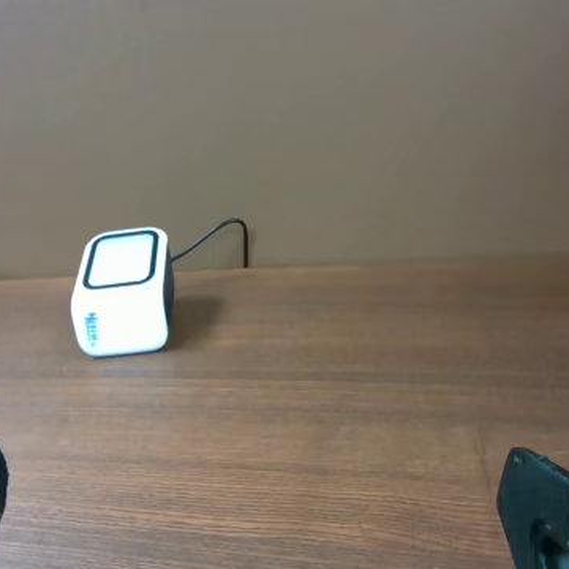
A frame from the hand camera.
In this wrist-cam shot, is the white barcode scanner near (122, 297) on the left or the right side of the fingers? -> left
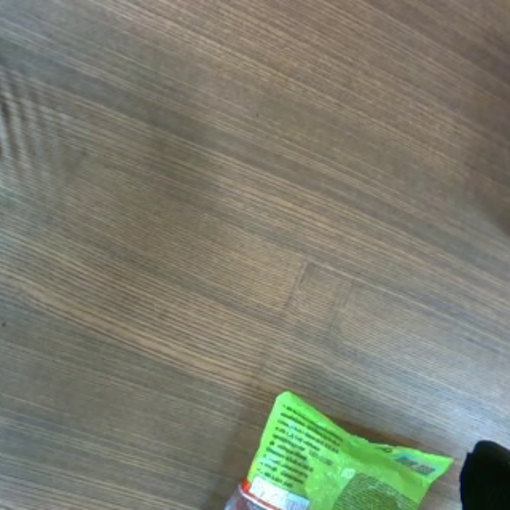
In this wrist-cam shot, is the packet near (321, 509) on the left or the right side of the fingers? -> right
